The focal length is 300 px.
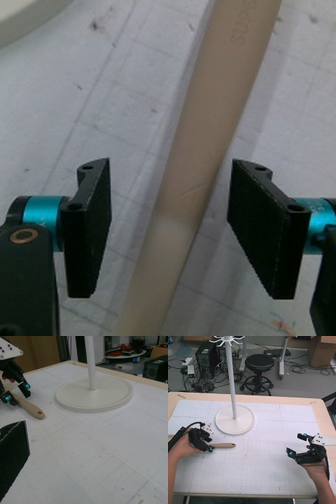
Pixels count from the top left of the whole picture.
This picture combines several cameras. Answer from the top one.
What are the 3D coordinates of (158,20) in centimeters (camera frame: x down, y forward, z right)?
(-6.1, 12.5, -0.4)

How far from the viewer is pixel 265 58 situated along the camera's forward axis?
12.5 centimetres

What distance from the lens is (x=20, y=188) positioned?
11.3 centimetres

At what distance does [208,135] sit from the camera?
109mm

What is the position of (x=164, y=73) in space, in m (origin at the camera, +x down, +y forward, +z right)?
(-0.038, 0.122, -0.002)

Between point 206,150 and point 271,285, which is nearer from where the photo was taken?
point 271,285

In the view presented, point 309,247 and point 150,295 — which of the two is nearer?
point 309,247

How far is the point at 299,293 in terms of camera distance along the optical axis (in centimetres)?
11.4

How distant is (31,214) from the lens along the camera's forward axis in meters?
0.074

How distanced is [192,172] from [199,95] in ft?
0.098

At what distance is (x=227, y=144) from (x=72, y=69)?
6.9cm

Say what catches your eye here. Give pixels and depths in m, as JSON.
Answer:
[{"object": "handle", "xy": [209, 140], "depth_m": 0.108}]

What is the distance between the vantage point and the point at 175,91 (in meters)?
0.121

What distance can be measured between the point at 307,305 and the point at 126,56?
11.6cm

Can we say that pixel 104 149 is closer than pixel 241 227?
No

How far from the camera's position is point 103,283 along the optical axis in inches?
4.34

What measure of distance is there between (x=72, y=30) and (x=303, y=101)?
0.320ft

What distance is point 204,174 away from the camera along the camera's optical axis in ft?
0.318
